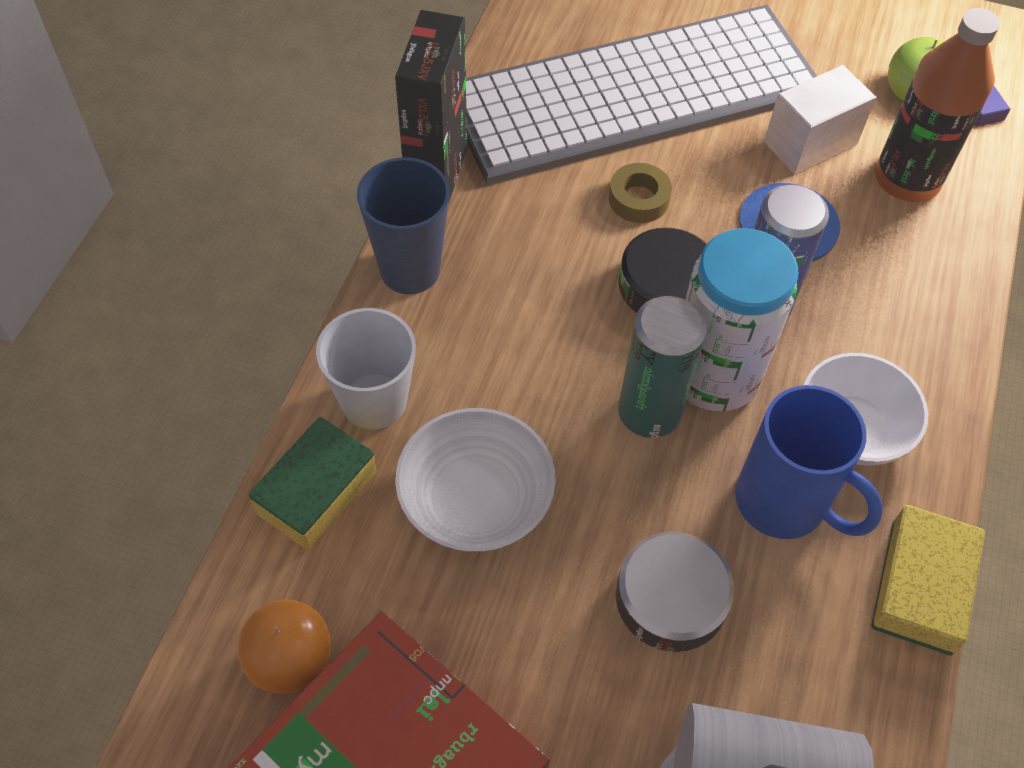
Prompt: Of the mug seen at <810, 443> and the point at <989, 531>, which is a longer way from the camera? Tell me briefly.
Response: I think the point at <989, 531>.

Prompt: Estimate how far from the lens the point at <1016, 715> is. Tell me briefly.
Response: About 175.7 centimetres.

Prompt: Depth-wise, the box seen at <434, 93> or the point at <220, 479>: which comes first? Tell me briefly.
Response: The box seen at <434, 93>.

Prompt: What depth would a depth sensor at the camera report for the can seen at <658, 265>? Tell me briefly.
Response: Depth: 100.3 centimetres.

Prompt: Let me know whether the cup seen at <405, 205> is farther from the camera than 44 centimetres.
Response: yes

Prompt: What's the camera's distance to the point at <681, 535>? Tell me briefly.
Response: Somewhere near 87.1 centimetres.

